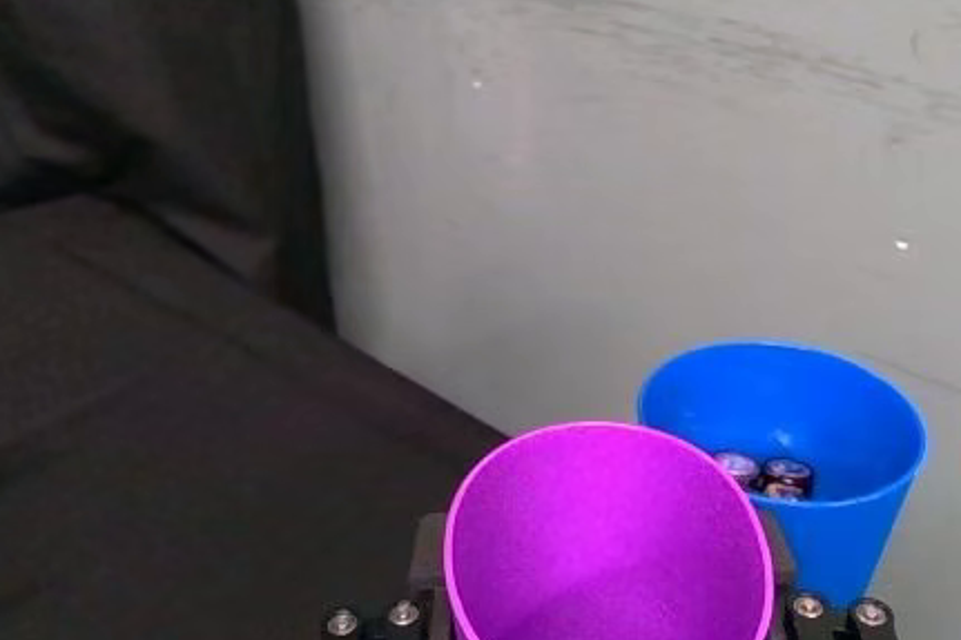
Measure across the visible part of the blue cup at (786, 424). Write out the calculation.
Actual span ≈ 6.0 cm
Edges: (711, 345), (890, 532)
Span in the image = √((890 - 711)² + (532 - 345)²) = 259 px
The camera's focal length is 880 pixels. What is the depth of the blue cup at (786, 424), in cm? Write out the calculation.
Depth = focal length · actual span / span in the image = 880 · 6.0 / 259 = 20.4 cm
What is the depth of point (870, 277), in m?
0.583
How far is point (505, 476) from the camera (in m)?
0.160
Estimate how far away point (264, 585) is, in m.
0.382
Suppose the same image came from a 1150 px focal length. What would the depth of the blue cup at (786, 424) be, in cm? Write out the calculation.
Depth = focal length · actual span / span in the image = 1150 · 6.0 / 259 = 26.6 cm
